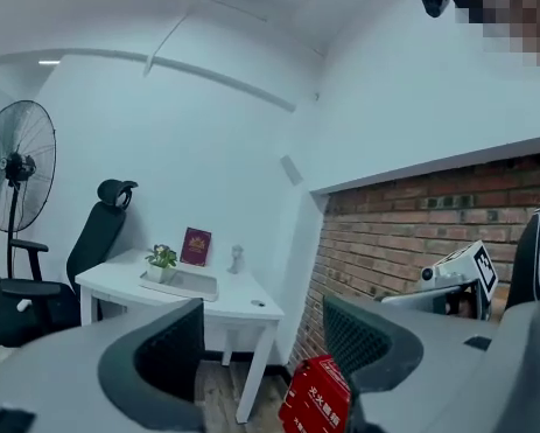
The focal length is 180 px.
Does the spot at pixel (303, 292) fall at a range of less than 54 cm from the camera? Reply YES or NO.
NO.

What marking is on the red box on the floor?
It has white Chinese characters printed on it.

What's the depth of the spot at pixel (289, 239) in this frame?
117.7 cm.

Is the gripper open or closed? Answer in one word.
Open

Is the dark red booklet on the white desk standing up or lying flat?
Standing up

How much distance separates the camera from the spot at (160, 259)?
57.6 cm.

